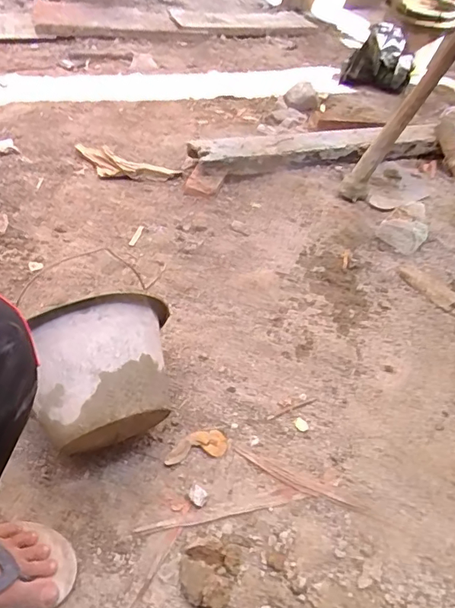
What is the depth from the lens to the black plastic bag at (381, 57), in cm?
150.9
